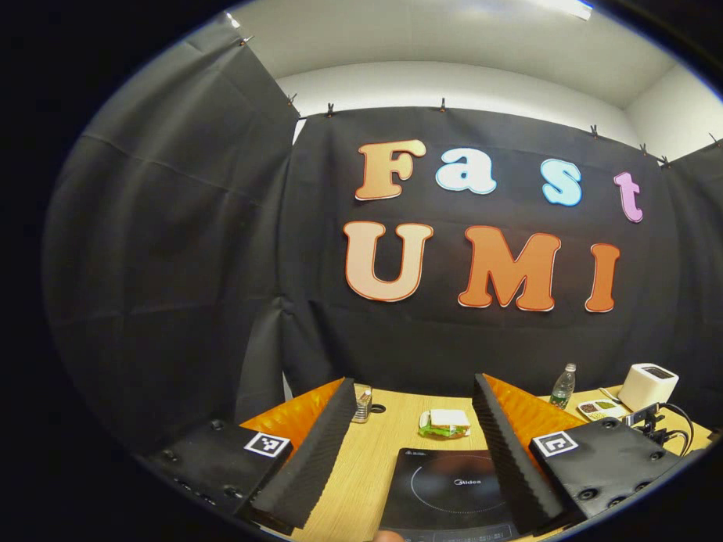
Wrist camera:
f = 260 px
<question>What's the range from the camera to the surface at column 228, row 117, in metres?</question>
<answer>0.61 metres</answer>
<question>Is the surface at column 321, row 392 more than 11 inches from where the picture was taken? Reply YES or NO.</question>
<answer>NO</answer>
